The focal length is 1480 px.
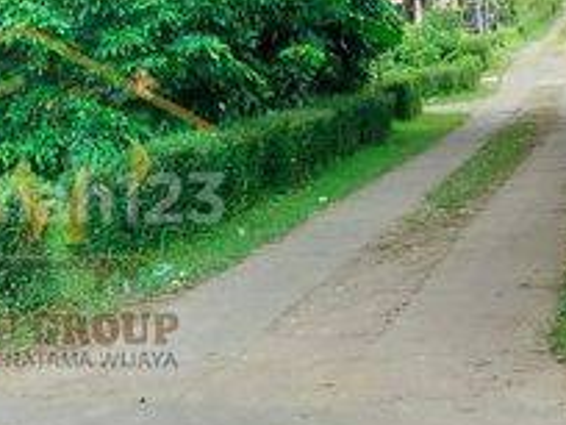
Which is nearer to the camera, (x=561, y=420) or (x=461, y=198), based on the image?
(x=561, y=420)

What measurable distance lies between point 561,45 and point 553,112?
23932 mm

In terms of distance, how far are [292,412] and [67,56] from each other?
790 cm

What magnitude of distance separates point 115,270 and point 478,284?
3.09m

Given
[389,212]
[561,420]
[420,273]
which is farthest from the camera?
[389,212]

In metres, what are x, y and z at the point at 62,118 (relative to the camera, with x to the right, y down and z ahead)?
(-2.24, -0.97, 15.03)

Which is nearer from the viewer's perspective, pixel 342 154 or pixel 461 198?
pixel 461 198

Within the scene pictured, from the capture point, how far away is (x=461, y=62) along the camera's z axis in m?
44.3

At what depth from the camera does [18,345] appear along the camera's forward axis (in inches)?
397

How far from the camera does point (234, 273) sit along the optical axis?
13.0 meters

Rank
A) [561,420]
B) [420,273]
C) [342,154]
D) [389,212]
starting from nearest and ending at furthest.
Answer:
1. [561,420]
2. [420,273]
3. [389,212]
4. [342,154]

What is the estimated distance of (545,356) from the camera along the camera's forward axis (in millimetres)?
9026

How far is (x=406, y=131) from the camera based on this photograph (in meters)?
29.9

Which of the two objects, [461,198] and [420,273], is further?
[461,198]

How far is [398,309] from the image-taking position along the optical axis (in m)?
10.9

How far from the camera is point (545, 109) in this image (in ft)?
112

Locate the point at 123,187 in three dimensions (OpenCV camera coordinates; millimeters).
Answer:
(-1409, -222, 13126)

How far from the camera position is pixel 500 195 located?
17.8 m

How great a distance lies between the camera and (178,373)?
913cm

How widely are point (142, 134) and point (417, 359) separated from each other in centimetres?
702

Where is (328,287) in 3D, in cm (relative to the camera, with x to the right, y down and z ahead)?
(35, 60, 1206)

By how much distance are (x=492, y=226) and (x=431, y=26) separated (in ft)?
115

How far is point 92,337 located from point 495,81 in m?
36.7
